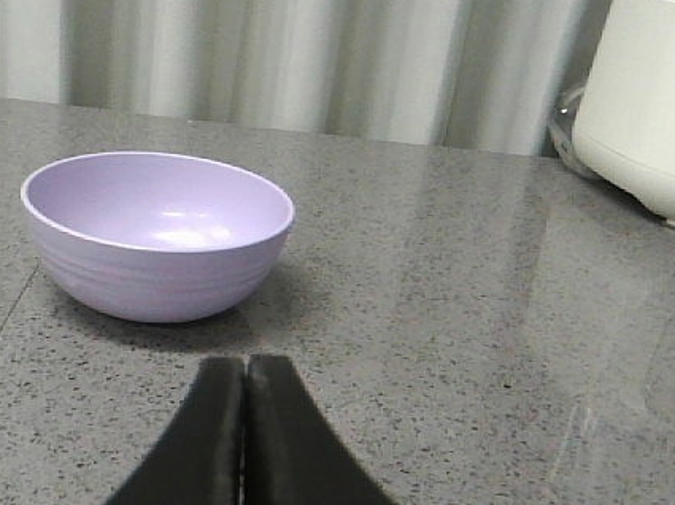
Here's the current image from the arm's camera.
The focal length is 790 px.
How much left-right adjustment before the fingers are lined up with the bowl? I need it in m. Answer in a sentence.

In the left-right direction, the bowl is displaced from the claw by 0.029 m to the left.

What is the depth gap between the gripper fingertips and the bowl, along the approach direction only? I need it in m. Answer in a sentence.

The fingertips would draw even with the bowl after a forward move of 0.321 m.

